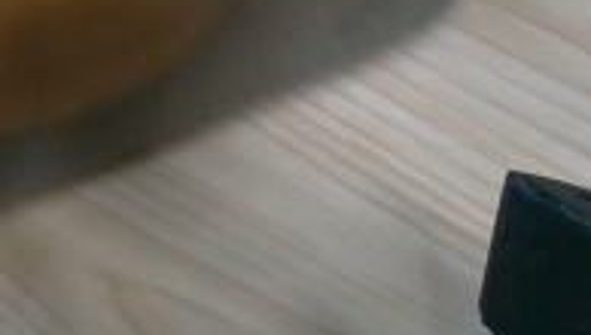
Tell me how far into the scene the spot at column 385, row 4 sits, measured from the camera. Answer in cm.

17.2 centimeters

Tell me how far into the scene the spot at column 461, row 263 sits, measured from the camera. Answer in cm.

13.5 centimeters

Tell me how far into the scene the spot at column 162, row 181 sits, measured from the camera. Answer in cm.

13.5 centimeters

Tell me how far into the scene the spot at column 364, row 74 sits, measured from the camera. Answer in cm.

15.8 centimeters

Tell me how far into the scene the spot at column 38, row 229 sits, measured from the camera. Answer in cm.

12.5 centimeters

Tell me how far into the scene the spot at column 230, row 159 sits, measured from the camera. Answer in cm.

14.0 centimeters

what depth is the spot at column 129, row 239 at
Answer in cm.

12.7 centimeters

